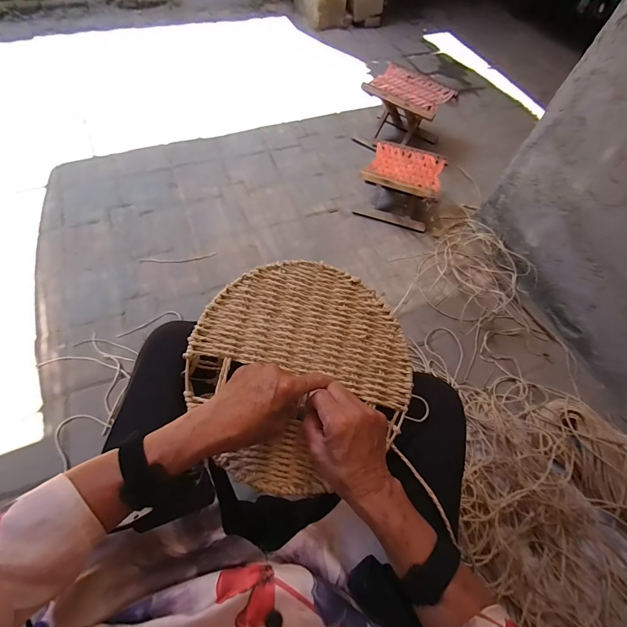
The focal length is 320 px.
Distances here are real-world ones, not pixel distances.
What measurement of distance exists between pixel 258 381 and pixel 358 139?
1.49 meters

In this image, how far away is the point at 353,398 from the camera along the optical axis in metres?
0.35

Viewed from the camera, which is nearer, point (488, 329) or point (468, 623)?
point (468, 623)

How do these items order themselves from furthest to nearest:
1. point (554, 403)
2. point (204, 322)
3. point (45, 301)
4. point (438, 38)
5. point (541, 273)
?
point (438, 38) > point (541, 273) > point (45, 301) > point (554, 403) > point (204, 322)

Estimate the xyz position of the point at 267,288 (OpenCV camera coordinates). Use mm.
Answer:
(-61, -33, 426)

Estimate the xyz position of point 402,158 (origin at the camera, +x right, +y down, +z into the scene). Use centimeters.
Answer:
(33.0, -57.2, 118.5)

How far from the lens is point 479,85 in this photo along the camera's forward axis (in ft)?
6.17

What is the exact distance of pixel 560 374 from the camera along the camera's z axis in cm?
104.0

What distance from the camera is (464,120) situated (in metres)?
1.64

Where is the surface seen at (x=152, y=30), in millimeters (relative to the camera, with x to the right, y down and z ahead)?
(-1019, -1793, 2034)

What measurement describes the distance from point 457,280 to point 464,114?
3.576 ft

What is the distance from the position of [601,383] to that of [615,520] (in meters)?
0.39

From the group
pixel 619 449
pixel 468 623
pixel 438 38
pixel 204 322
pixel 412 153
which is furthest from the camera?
pixel 438 38

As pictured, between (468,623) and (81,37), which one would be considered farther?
(81,37)

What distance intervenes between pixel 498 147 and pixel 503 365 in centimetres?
109.7

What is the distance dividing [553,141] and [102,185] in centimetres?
153.9

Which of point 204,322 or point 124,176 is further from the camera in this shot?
point 124,176

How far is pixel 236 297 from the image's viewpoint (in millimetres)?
417

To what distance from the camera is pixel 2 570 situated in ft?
0.72

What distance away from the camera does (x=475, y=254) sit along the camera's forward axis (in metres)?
1.26

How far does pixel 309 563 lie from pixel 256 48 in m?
2.58

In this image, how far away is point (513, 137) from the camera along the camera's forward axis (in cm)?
154.9

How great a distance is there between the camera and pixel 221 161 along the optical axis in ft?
4.43
